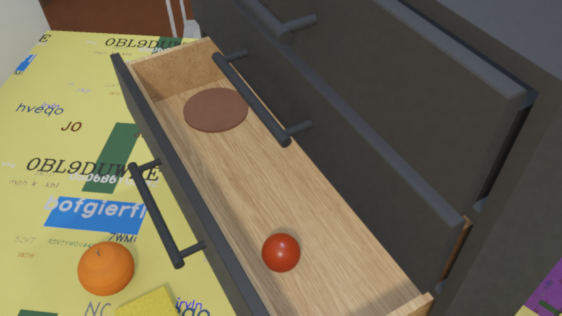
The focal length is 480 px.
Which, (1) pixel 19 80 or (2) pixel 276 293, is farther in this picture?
(1) pixel 19 80

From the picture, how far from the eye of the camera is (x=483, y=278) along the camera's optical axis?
349 millimetres

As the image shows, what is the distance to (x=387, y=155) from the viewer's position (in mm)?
334

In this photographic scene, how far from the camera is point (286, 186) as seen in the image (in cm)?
56.3

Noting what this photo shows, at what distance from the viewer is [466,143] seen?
25.2 cm

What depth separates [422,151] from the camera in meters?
0.290

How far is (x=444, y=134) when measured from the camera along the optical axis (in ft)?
0.871

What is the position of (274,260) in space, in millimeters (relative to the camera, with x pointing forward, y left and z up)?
(462, 6, -99)

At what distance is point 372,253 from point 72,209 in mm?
445

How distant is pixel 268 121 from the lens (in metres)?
0.417

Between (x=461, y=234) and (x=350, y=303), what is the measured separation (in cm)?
18.0

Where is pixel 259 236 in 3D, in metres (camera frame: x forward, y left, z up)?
(0.517, 0.023, -0.085)

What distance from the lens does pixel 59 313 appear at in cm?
58.5

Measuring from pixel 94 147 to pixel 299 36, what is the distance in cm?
51.8

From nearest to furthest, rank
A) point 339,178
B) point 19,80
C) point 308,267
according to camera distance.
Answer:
1. point 339,178
2. point 308,267
3. point 19,80

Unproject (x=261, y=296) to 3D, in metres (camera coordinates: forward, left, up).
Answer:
(0.393, 0.016, -0.114)

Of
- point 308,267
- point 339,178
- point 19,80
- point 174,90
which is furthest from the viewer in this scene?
point 19,80

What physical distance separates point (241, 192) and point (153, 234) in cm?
17.8

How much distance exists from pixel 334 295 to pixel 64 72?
71.2 cm

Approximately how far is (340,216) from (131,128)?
0.436 meters

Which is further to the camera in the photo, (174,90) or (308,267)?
(174,90)

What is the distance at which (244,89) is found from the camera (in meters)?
0.446
